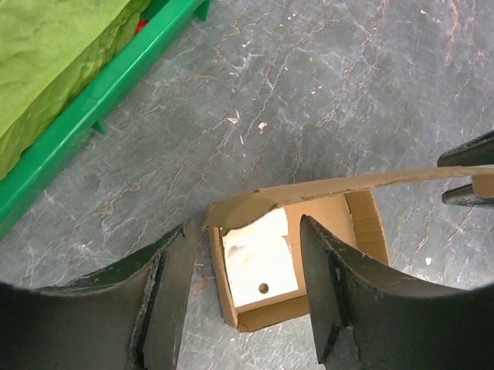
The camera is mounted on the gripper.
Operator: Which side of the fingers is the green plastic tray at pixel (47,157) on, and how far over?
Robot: The TCP must translate sideways to align with the green plastic tray, by 9.6 centimeters left.
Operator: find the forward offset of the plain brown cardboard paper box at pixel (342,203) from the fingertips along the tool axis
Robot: Along where the gripper points, the separation between its tips and the plain brown cardboard paper box is 7.7 centimeters.
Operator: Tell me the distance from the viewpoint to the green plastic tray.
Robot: The green plastic tray appears at a camera distance of 14.4 centimeters.
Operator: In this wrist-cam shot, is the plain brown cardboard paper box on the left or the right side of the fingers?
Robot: From the hand's current position, the plain brown cardboard paper box is to the right.
